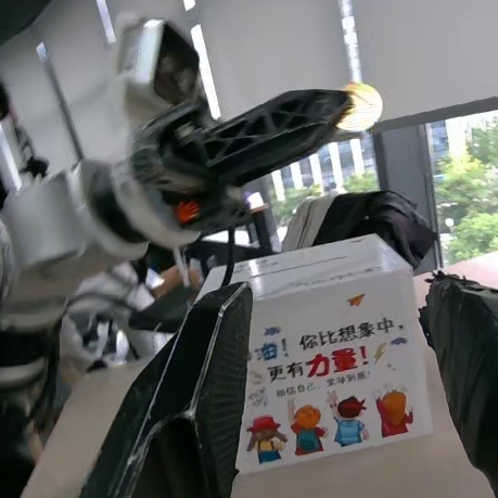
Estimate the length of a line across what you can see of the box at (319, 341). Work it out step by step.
Real span: about 17.4 cm
Edge pixels: (305, 250), (338, 452)
Apparent span = sqrt((338 - 305)^2 + (452 - 250)^2) = 205 px
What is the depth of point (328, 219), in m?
0.917
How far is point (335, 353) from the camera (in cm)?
32.0
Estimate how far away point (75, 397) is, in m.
0.509
